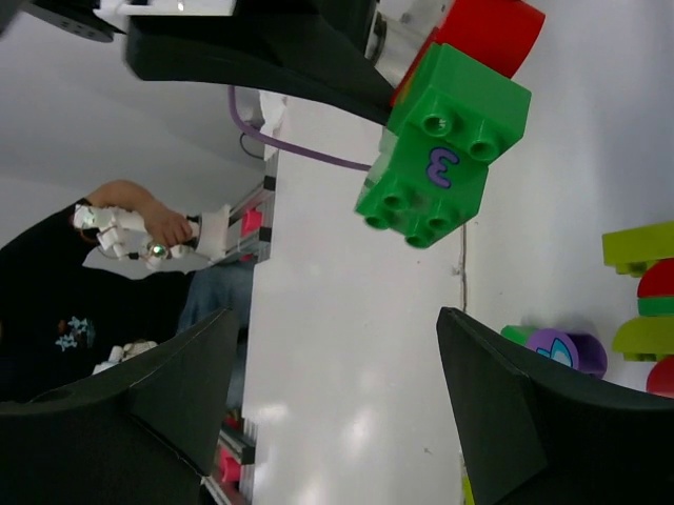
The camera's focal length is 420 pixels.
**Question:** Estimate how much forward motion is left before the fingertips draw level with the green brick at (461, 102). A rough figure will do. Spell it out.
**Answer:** Three centimetres

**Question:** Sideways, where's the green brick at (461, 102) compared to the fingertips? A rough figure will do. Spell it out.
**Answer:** Right: four centimetres

